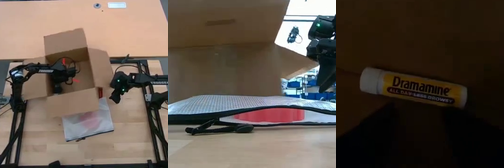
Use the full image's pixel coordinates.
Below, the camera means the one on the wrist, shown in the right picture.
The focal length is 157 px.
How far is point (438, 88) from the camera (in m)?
0.100
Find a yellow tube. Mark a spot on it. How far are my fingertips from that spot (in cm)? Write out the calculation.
Where the fingertips would meet: pixel (422, 109), depth ≈ 11.0 cm
Yellow tube: pixel (414, 88), depth ≈ 10.1 cm
Ahead = object depth - fingertip depth = 10.1 - 11.0 = -0.9 cm
Right of the fingertips ≈ -0.6 cm
Down from the fingertips ≈ -1.5 cm
Total distance = sqrt(ahead^2 + right^2 + down^2) = sqrt((-0.9)^2 + (-0.6)^2 + (-1.5)^2) = 1.8 cm
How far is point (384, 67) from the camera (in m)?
0.112
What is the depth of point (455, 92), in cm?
10.0
